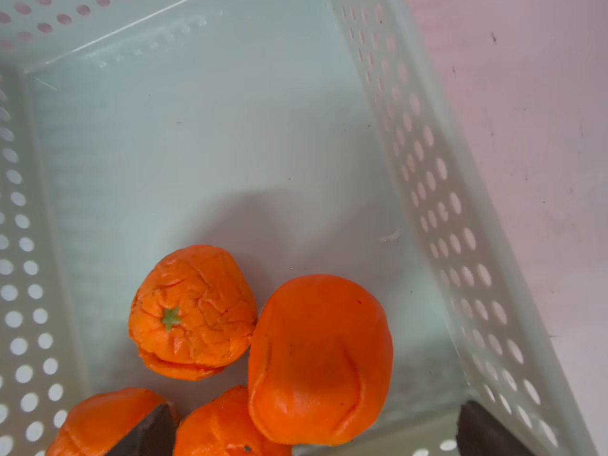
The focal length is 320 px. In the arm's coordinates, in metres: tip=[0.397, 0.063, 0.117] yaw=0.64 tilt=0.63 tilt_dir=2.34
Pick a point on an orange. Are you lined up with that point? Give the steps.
Orange: pixel (321, 353)
Going straight down, the gripper lands at: (328, 387)
Offset right in the image ≈ -0.003 m
Offset up in the image ≈ 0.012 m
Image right, in the arm's axes = (cos(yaw), sin(yaw)) = (cos(0.64), sin(0.64)) = (0.802, 0.597)
Image up, in the arm's axes = (-sin(yaw), cos(yaw)) = (-0.597, 0.802)
Move = offset right × image right + offset up × image up = -0.003 × (0.802, 0.597) + 0.012 × (-0.597, 0.802) = (-0.010, 0.008) m
Target = tip + move = (0.397, 0.063) + (-0.010, 0.008) = (0.387, 0.071) m
Distance to move = √((-0.010)² + 0.008²) = 0.013 m
Lined up (within 0.02 m)? 0.013 < 0.02, so yes
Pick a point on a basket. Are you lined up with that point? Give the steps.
Basket: pixel (128, 108)
Going straight down, the gripper lands at: (328, 387)
Offset right in the image ≈ -0.148 m
Offset up in the image ≈ 0.156 m
Image right, in the arm's axes = (cos(yaw), sin(yaw)) = (cos(0.64), sin(0.64)) = (0.802, 0.597)
Image up, in the arm's axes = (-sin(yaw), cos(yaw)) = (-0.597, 0.802)
Move = offset right × image right + offset up × image up = -0.148 × (0.802, 0.597) + 0.156 × (-0.597, 0.802) = (-0.212, 0.037) m
Target = tip + move = (0.397, 0.063) + (-0.212, 0.037) = (0.185, 0.100) m
Distance to move = √((-0.212)² + 0.037²) = 0.215 m
Lined up (within 0.02 m)? 0.215 ≥ 0.02, so no
